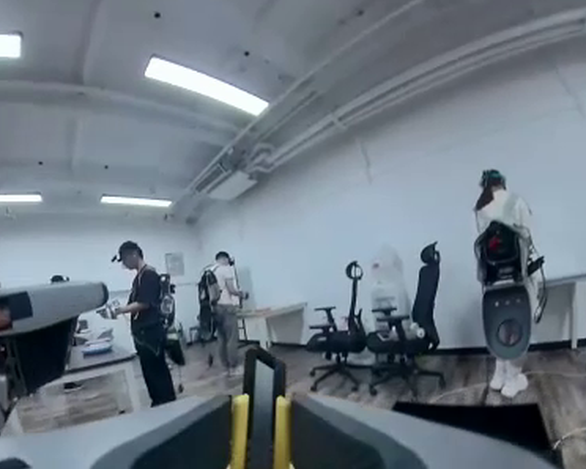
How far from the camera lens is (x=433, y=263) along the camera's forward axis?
1.711 metres

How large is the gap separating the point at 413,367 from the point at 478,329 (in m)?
0.886

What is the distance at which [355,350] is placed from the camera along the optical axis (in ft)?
6.264

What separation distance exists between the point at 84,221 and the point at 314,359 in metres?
4.710

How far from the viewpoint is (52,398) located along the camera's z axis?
61.80 inches

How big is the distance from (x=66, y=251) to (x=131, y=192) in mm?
1694

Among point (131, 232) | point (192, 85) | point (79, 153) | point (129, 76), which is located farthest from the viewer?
point (131, 232)

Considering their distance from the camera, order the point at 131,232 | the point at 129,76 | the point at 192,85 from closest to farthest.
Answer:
the point at 192,85, the point at 129,76, the point at 131,232

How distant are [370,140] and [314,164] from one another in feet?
2.668

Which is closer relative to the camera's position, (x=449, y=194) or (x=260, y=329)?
(x=449, y=194)

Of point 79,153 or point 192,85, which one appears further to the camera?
point 79,153

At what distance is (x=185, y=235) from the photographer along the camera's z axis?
497.2cm

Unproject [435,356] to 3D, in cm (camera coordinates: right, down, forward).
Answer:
(150.4, 118.3, 208.2)

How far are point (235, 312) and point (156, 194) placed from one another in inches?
104.30

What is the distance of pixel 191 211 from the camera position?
195.94 inches

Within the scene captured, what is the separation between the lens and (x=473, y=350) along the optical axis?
6.231ft

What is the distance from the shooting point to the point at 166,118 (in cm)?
258.9

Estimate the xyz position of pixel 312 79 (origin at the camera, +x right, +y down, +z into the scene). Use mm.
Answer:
(262, -1839, 2672)

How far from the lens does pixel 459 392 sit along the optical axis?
1347 millimetres

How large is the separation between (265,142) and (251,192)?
3.051ft

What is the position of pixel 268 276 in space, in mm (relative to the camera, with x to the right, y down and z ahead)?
(-382, 656, 3704)

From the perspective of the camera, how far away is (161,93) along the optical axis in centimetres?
240.3

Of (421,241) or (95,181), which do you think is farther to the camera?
(95,181)
